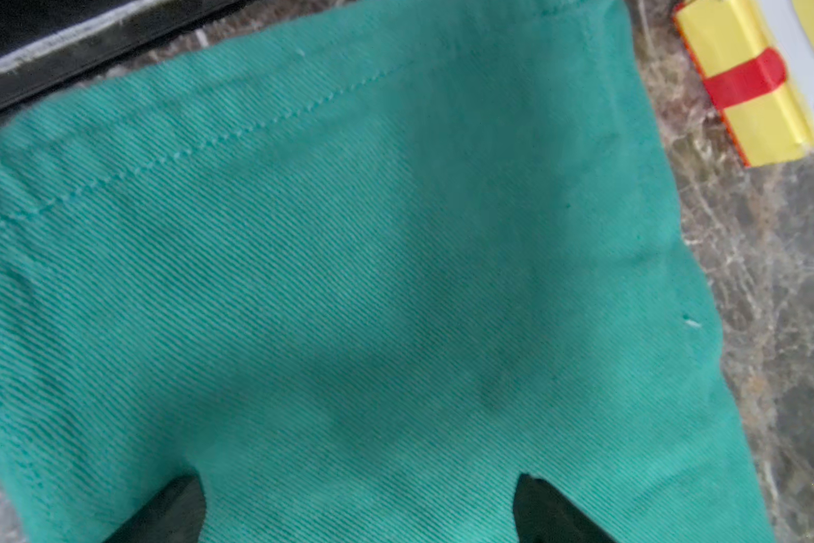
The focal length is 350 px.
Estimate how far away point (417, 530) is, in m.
0.106
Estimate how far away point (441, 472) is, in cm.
10.9
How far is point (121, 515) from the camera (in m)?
0.091
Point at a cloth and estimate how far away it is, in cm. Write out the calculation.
Pixel: (314, 264)
Endpoints: (0, 479), (699, 270)
Apparent span = sqrt((699 - 0)^2 + (479 - 270)^2) = 730 px
True span ≈ 23.4 cm
Distance = focal length * true span / apparent span = 350 * 23.4 / 730 = 11.2 cm
